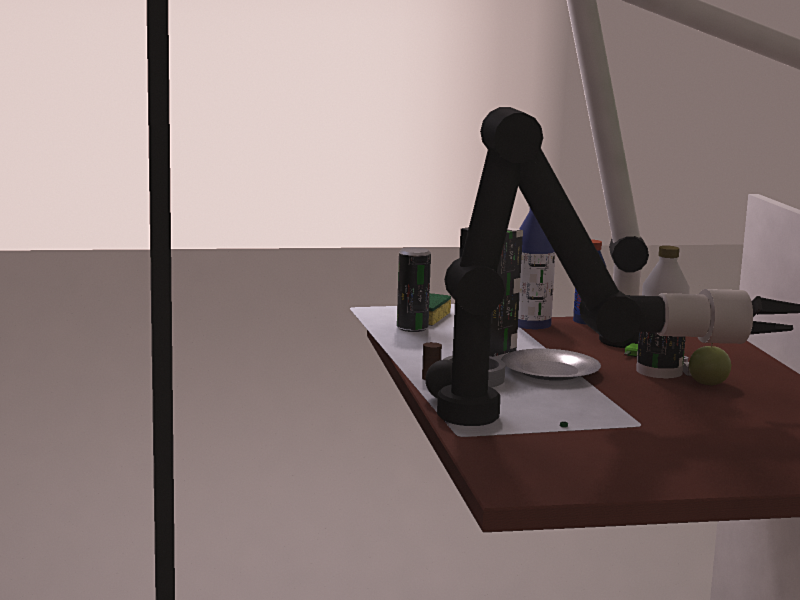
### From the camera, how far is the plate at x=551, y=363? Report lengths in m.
The depth is 2.05 metres.

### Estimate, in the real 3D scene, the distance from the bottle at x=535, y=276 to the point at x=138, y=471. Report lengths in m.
Just about 1.77 metres.

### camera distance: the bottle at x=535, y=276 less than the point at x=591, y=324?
no

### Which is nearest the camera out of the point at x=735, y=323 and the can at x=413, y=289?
Closer: the point at x=735, y=323

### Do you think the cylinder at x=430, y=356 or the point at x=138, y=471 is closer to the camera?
The nearer one is the cylinder at x=430, y=356.

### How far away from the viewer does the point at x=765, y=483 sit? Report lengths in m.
Roughly 1.60 metres from the viewpoint.

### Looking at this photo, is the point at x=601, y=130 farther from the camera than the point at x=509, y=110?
yes

